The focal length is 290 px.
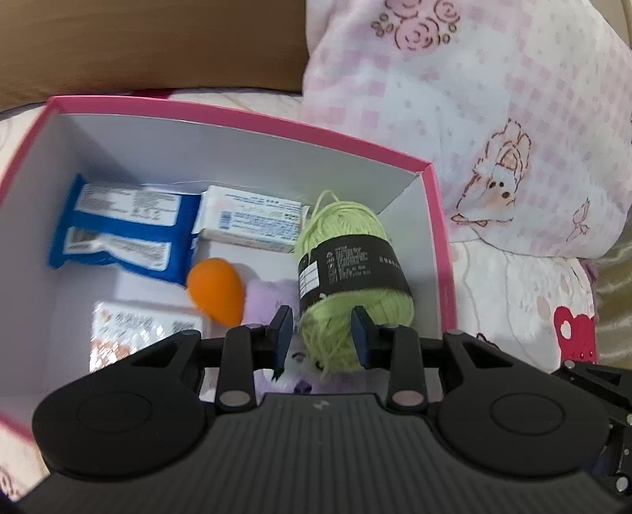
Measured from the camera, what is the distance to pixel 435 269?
178 millimetres

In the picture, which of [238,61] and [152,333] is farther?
[238,61]

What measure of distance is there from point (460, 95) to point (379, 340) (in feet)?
0.726

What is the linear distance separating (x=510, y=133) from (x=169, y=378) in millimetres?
329

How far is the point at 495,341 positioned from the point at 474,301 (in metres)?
0.060

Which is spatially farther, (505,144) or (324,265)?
(505,144)

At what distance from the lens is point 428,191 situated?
0.195 m

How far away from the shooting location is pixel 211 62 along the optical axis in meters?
0.241

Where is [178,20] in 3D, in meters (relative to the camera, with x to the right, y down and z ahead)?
(-0.129, -0.204, 0.188)

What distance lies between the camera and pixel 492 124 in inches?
8.71

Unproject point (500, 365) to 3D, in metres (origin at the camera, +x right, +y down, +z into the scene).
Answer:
(0.054, 0.036, 0.070)

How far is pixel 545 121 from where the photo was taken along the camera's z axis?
0.232 metres

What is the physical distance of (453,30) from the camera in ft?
0.575

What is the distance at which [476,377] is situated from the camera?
0.062 meters

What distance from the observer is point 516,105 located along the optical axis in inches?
8.90

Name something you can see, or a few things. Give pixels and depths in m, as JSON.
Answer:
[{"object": "box", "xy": [245, 118], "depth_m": 0.167}, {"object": "blue pack", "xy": [122, 233], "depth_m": 0.191}, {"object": "orange-printed packet", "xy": [142, 328], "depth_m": 0.165}, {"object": "yarn", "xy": [351, 272], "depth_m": 0.181}, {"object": "pink pillow", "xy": [493, 118], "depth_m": 0.218}, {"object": "orange sponge", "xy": [215, 290], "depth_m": 0.192}]

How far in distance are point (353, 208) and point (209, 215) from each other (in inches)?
4.34

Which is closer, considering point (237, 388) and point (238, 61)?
point (237, 388)
